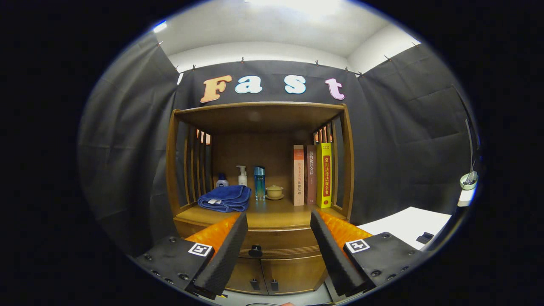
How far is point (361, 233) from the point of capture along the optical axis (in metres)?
0.078

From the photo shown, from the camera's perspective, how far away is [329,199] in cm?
48.7

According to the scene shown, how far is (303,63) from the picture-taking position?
46.16 inches

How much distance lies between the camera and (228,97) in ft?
3.423

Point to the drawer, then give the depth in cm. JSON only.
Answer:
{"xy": [278, 247], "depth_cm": 33.4}

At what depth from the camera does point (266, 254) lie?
0.328 metres

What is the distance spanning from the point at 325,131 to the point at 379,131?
0.988 meters

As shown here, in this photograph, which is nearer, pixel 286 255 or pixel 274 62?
pixel 286 255

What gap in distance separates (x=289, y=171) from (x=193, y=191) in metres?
0.494

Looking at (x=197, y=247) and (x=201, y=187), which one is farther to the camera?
(x=201, y=187)

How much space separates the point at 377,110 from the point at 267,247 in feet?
5.334

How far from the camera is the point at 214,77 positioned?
105.8 cm

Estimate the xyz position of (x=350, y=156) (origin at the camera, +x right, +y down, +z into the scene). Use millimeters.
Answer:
(218, -8, 366)

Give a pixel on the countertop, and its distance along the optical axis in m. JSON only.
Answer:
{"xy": [272, 215], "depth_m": 0.450}

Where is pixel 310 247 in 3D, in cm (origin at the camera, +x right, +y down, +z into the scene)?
(10.8, 31.8, 33.7)

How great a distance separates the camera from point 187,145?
48.1 centimetres

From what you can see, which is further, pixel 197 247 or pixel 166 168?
pixel 166 168

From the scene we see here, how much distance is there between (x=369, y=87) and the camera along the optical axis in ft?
3.825

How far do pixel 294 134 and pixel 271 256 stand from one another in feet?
2.197
